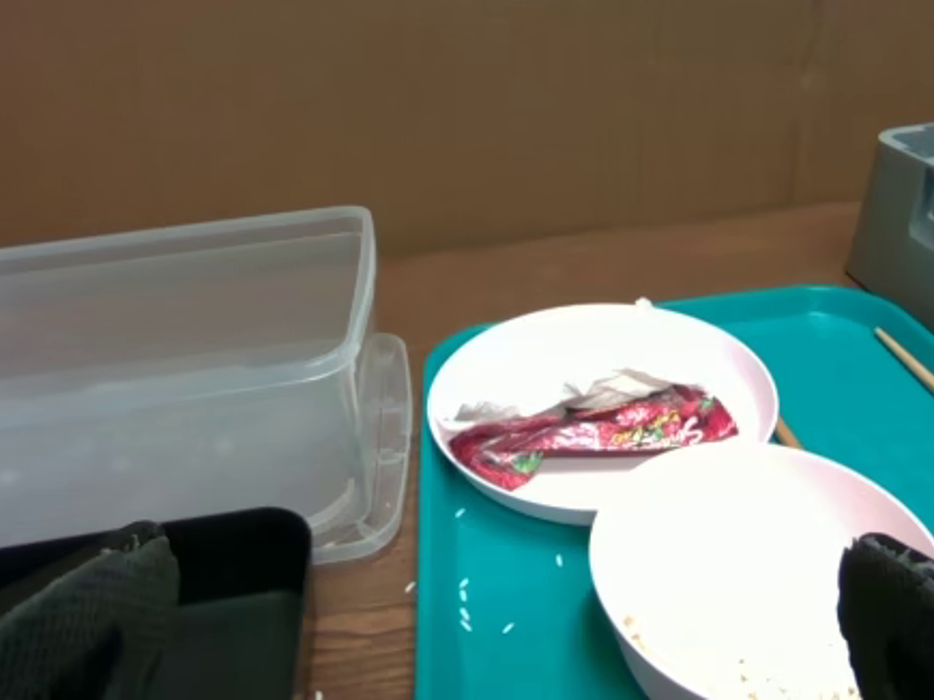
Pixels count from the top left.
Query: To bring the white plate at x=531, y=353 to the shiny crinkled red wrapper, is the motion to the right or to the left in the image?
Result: right
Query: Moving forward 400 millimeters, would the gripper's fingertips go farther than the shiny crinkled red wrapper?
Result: Yes.
